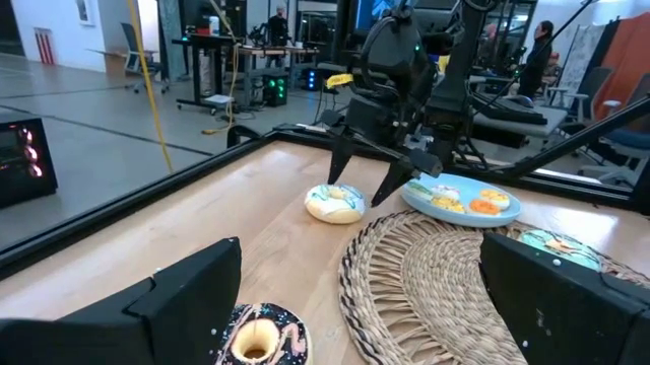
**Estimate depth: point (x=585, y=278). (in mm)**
The depth is 70mm.

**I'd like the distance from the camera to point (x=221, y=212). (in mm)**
The depth is 429mm.

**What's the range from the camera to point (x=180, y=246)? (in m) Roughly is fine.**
0.35m.

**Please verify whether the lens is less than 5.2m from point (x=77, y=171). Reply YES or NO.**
YES.

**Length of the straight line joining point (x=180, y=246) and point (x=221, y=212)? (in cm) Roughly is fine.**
About 9cm, straight-line.

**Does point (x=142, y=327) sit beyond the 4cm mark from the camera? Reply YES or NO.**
YES.

